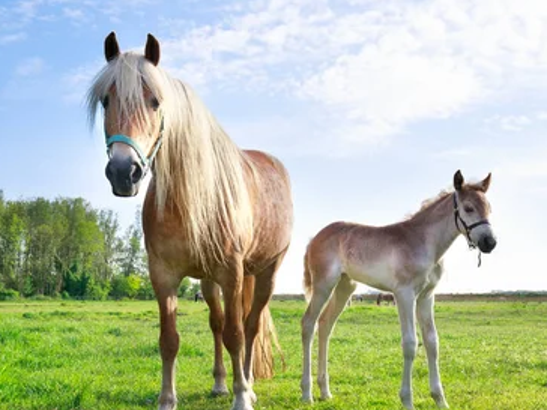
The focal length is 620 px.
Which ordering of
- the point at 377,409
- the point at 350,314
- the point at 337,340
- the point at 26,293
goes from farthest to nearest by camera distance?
1. the point at 26,293
2. the point at 350,314
3. the point at 337,340
4. the point at 377,409

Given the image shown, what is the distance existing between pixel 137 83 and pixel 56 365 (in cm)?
692

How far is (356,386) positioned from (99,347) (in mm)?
6803

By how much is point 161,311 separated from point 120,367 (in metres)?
4.83

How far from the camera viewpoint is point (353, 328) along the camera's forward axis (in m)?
22.3

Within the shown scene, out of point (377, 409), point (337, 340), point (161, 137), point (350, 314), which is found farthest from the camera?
point (350, 314)

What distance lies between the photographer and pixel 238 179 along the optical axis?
693 centimetres

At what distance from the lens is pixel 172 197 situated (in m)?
6.27

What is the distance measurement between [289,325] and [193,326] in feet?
12.2

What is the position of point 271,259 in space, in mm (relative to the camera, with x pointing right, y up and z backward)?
(-29, -723, -8203)

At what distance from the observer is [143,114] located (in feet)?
18.5

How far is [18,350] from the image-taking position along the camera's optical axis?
11.7 metres

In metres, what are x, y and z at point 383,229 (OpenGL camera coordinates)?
(1.42, -0.31, -7.89)

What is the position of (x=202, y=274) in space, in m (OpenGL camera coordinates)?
(-0.77, -0.75, -6.68)

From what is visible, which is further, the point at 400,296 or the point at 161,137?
the point at 400,296

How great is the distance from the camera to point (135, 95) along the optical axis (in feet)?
18.5

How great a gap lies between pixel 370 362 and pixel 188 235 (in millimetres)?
6732

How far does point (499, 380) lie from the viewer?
32.2 ft

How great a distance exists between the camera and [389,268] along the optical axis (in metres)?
7.50

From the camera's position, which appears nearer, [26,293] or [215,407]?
[215,407]

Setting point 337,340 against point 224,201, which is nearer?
point 224,201

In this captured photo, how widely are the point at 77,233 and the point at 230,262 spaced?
6961 centimetres

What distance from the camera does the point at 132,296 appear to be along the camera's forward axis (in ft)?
235
